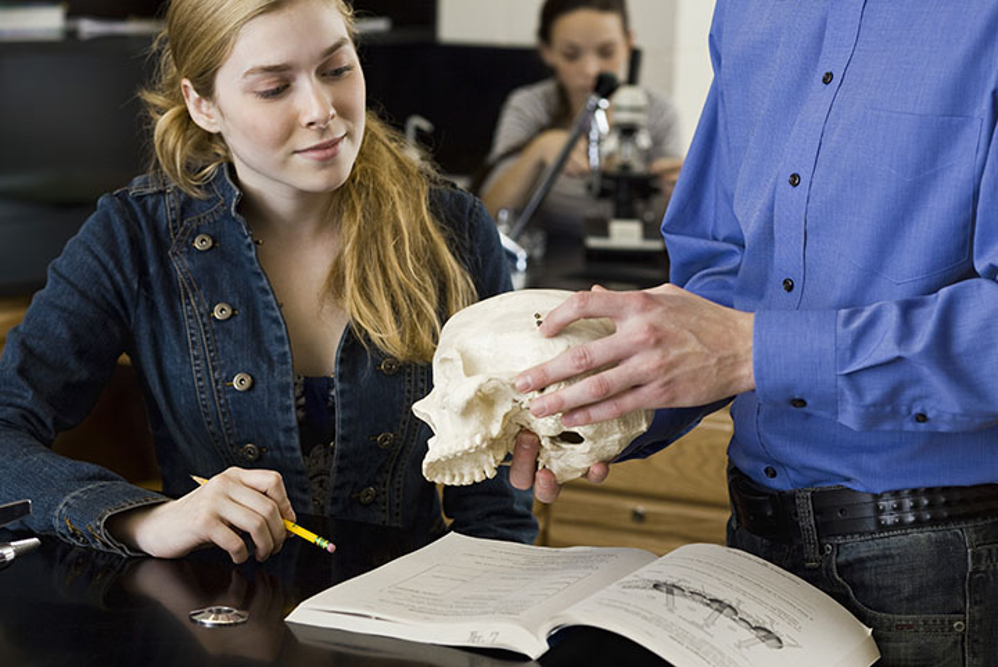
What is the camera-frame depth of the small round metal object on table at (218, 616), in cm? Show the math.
Opposite edges: (188, 617), (248, 614)
Actual size parallel to the image plane: about 5.7 cm
Apparent size = sqrt((248 - 188)^2 + (617 - 614)^2) = 60 px
Focal length: about 1220 px
Distance from the camera = focal length * actual size / apparent size = 1220 * 5.7 / 60 = 115.9 cm
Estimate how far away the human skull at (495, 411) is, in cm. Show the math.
Opposite edges: (412, 411), (651, 413)
Actual size parallel to the image plane: about 25.1 cm
Apparent size = sqrt((651 - 412)^2 + (413 - 411)^2) = 239 px
Distance from the camera = focal length * actual size / apparent size = 1220 * 25.1 / 239 = 128.1 cm
